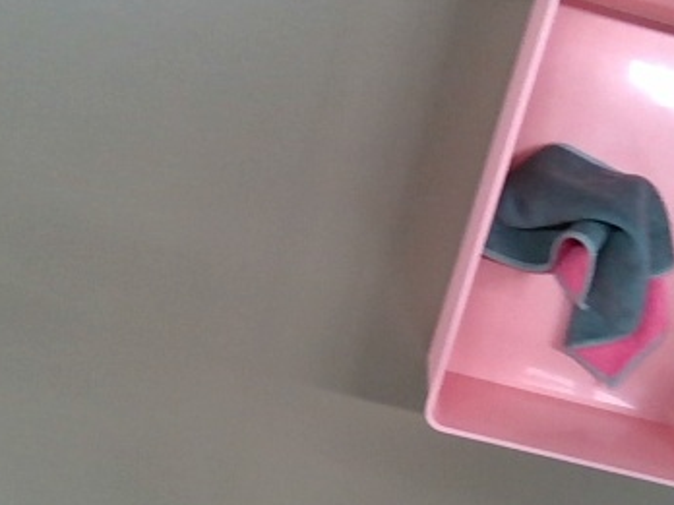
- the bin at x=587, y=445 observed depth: 0.54m
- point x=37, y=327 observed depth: 0.61m
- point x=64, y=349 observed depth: 0.61m
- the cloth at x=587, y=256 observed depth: 0.52m
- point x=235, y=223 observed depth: 0.59m
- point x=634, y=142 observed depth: 0.57m
